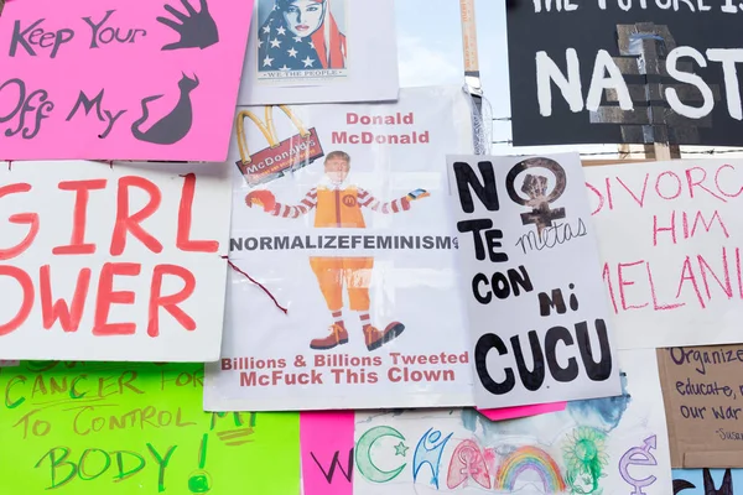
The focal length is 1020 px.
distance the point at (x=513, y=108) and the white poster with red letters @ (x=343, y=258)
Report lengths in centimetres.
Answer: 34.0 cm.
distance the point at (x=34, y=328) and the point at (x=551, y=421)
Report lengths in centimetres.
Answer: 71.2 cm.
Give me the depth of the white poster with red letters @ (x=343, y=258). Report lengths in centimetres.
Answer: 142.6 cm.
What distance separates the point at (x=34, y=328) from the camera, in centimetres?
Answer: 137.5 cm.
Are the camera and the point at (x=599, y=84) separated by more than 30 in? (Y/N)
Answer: Y.
